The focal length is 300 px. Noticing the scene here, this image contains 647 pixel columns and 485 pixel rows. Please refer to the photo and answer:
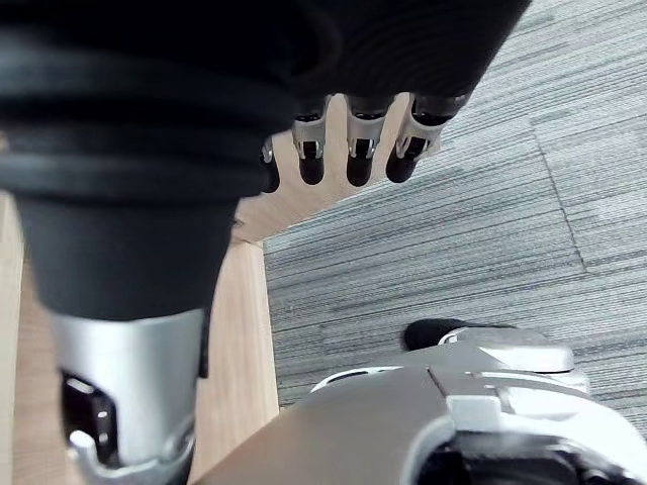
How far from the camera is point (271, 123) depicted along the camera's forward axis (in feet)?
0.199

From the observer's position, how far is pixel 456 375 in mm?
101

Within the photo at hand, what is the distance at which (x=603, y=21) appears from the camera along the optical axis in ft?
1.835

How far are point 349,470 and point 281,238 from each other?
0.658 m

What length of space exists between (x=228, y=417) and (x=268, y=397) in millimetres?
85

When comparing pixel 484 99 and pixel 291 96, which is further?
pixel 484 99

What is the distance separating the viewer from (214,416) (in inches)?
24.10

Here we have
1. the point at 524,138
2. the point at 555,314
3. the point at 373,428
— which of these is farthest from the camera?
the point at 524,138

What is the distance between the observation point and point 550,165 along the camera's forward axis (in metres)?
0.540

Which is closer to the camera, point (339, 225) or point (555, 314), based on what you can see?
point (555, 314)

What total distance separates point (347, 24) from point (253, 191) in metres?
0.038

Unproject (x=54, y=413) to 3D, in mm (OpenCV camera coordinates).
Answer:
(-232, 143, 267)

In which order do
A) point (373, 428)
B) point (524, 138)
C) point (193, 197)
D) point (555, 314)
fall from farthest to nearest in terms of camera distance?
1. point (524, 138)
2. point (555, 314)
3. point (373, 428)
4. point (193, 197)

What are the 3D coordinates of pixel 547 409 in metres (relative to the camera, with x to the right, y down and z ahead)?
(0.066, 0.044, 0.085)

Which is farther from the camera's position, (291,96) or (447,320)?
(447,320)

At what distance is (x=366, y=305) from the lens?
0.607 meters

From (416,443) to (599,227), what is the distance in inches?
24.33

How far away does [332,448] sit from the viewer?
0.238 ft

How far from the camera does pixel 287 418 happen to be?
0.282ft

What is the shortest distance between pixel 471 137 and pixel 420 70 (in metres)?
0.627

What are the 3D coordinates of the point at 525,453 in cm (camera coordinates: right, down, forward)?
(5.6, 5.3, 8.0)

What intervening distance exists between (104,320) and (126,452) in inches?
1.03

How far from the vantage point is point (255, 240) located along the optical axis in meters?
0.706
